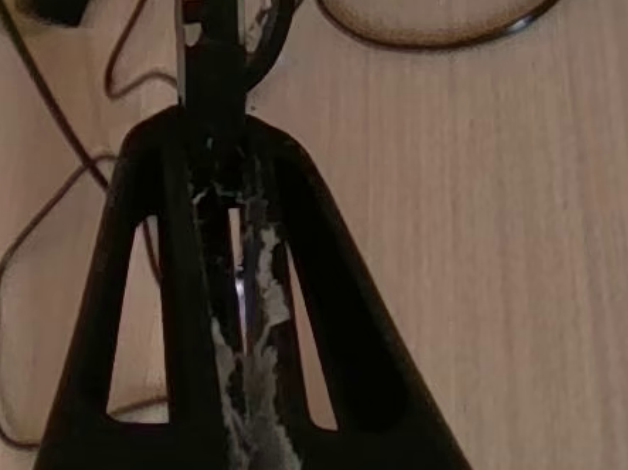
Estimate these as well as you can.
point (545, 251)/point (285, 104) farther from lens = Point (285, 104)
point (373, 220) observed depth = 36.0 centimeters
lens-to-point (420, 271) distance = 34.6 centimeters
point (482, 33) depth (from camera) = 36.3 centimeters
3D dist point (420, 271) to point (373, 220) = 2.8 centimeters
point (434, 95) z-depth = 36.6 centimeters
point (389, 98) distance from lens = 37.5 centimeters
